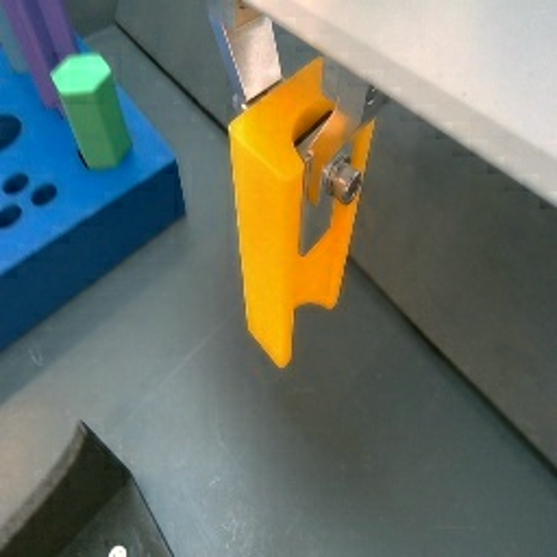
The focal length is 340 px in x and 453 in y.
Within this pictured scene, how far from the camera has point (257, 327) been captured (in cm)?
18.1

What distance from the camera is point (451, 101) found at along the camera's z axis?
0.065 metres

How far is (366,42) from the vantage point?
2.84 inches

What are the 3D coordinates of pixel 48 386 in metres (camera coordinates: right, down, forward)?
(-0.161, 0.058, 0.243)

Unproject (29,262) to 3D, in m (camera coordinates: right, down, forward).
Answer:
(-0.169, -0.009, 0.234)

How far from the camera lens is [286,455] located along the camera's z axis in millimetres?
227

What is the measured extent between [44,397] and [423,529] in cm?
26.3

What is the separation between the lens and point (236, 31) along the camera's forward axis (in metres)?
0.119

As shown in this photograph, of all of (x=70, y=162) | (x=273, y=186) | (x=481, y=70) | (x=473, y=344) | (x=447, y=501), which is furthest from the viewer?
(x=70, y=162)

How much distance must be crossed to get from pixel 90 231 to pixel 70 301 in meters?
0.051

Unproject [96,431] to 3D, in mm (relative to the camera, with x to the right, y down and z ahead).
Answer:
(-120, 79, 230)

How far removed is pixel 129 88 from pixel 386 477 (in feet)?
1.350

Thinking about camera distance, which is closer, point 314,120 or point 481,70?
point 481,70

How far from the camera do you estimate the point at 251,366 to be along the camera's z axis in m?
0.255

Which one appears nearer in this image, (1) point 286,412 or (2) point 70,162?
(1) point 286,412

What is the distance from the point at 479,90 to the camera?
0.061m

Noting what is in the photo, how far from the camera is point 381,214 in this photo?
10.95 inches

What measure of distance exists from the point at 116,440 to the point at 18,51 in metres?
0.292

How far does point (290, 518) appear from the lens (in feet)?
0.690

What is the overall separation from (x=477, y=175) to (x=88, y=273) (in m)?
0.303

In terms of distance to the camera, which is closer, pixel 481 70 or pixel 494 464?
pixel 481 70

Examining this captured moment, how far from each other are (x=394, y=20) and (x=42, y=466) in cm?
26.5

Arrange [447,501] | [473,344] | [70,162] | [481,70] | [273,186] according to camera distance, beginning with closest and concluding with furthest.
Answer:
[481,70] < [273,186] < [447,501] < [473,344] < [70,162]
